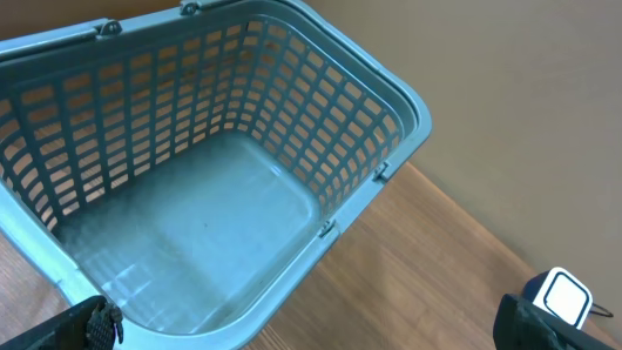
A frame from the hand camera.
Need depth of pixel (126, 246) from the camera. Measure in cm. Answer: About 49.8 cm.
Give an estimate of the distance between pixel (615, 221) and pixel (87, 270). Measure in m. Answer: ~0.860 m
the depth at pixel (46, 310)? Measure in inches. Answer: Somewhere near 17.4 in.
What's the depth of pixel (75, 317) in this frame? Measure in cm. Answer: Approximately 8.0 cm.
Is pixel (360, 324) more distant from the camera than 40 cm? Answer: Yes
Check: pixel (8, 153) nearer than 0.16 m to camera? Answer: No
